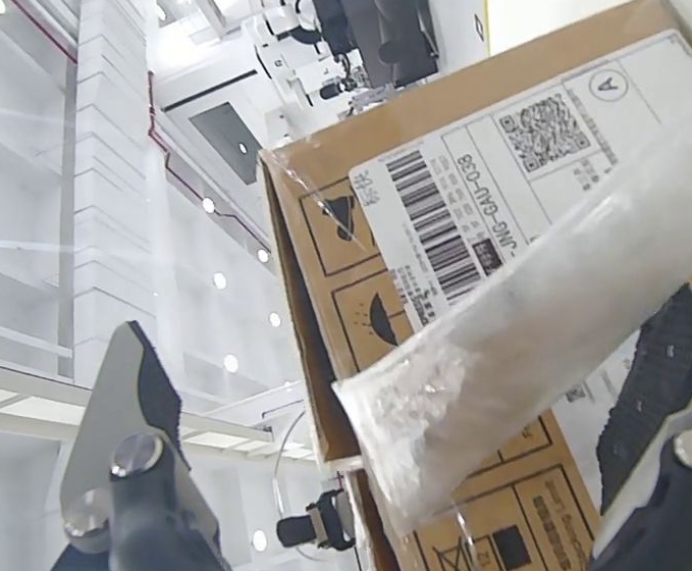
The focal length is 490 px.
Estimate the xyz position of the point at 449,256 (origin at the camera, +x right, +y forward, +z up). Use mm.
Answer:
(33, 158, 10)

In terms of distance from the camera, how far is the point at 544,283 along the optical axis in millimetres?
101

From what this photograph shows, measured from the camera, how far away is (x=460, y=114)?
170 mm

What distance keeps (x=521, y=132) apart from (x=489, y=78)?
0.085ft

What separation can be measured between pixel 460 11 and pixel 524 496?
3321 mm

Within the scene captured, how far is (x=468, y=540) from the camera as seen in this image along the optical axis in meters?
0.133

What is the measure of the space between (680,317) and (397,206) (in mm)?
101

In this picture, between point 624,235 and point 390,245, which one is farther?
point 390,245

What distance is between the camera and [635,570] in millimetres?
57

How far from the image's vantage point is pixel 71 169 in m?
5.170

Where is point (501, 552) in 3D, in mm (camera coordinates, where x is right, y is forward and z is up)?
(42, 129, -75)

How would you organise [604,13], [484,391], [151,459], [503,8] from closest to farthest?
[151,459]
[484,391]
[604,13]
[503,8]

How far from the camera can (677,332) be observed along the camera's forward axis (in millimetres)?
85

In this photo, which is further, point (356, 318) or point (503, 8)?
point (503, 8)

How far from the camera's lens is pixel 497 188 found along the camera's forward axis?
158 mm

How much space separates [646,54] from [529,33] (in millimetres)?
181

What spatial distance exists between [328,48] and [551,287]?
4313mm

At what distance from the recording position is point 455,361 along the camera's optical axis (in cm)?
10.9

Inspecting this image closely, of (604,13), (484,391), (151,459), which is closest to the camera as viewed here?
(151,459)

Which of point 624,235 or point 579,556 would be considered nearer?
point 624,235

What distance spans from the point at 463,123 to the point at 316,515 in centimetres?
34.1

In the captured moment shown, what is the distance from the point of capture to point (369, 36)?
3.801 metres

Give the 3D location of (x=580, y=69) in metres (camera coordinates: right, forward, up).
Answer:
(0.081, 0.160, 0.077)
